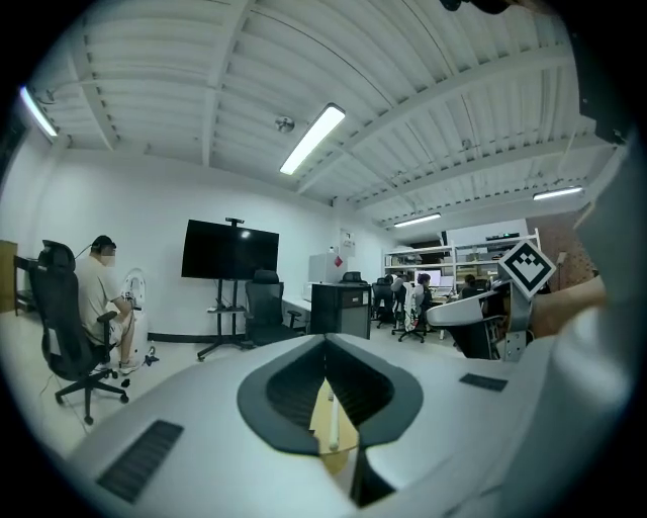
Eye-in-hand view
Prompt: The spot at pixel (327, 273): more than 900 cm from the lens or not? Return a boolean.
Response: false

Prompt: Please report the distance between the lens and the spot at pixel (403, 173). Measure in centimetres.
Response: 386

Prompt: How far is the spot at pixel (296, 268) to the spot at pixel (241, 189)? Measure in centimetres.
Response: 269

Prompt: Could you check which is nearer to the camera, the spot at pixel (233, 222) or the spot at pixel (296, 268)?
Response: spot at pixel (233, 222)

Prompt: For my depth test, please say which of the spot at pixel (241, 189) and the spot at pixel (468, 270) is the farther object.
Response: spot at pixel (468, 270)

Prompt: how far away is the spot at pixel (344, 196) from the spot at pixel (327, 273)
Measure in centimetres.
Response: 324

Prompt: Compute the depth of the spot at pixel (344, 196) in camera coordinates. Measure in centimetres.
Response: 559

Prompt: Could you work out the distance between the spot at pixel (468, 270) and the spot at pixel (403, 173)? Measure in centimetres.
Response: 417

